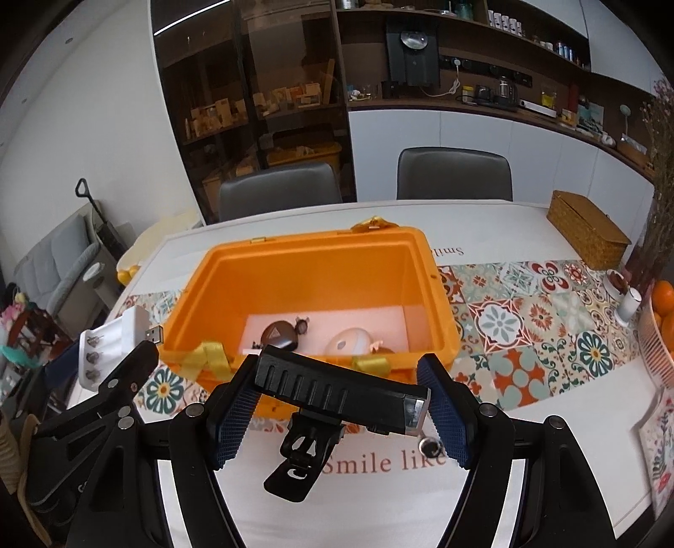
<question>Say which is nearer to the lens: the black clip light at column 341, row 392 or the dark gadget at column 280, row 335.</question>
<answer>black clip light</answer>
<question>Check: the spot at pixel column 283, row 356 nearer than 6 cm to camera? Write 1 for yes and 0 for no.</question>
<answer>0</answer>
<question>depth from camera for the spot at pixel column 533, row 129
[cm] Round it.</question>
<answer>83</answer>
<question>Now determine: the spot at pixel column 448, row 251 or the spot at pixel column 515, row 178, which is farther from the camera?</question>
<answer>spot at pixel column 515, row 178</answer>
